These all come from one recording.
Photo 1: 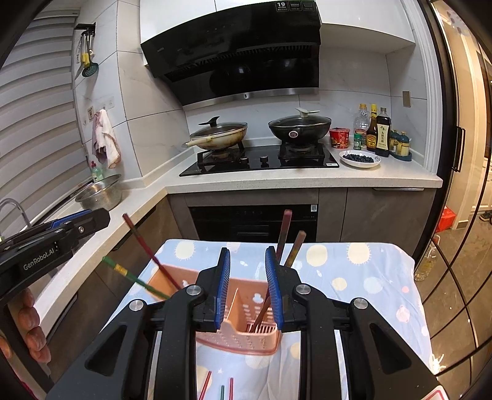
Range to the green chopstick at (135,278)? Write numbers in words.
twenty-two centimetres

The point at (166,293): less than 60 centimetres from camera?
yep

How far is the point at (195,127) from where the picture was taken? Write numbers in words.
one hundred twenty-six centimetres

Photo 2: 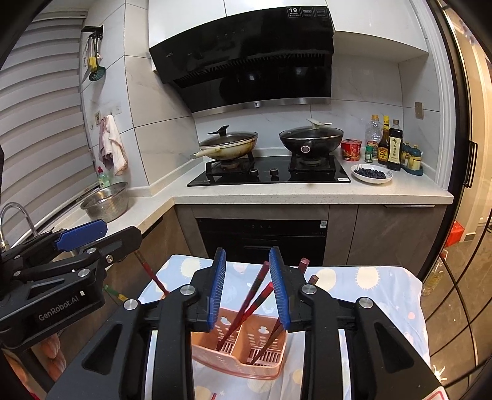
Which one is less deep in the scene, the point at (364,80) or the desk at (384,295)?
the desk at (384,295)

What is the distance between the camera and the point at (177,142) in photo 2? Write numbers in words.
one hundred eight centimetres

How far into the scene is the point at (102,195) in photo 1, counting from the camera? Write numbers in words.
sixty-five centimetres

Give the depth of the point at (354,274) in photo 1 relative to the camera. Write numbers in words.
thirty-six centimetres

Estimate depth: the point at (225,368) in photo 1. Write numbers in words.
twenty-three centimetres

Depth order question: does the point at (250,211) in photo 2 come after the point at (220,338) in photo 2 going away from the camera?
yep

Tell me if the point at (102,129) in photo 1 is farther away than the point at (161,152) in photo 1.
nope

